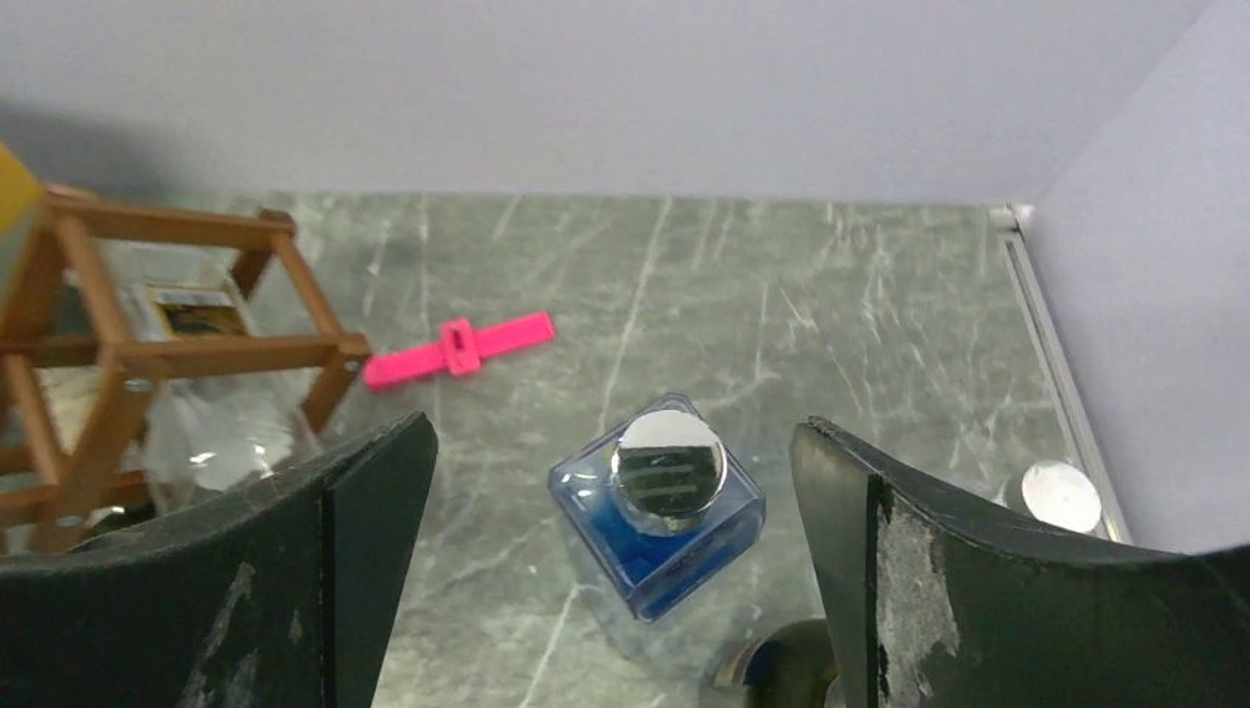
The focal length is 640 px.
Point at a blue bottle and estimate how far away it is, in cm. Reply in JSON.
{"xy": [658, 494], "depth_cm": 19.1}
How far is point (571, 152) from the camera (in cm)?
59.2
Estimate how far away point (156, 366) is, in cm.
28.7
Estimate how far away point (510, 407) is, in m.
0.526
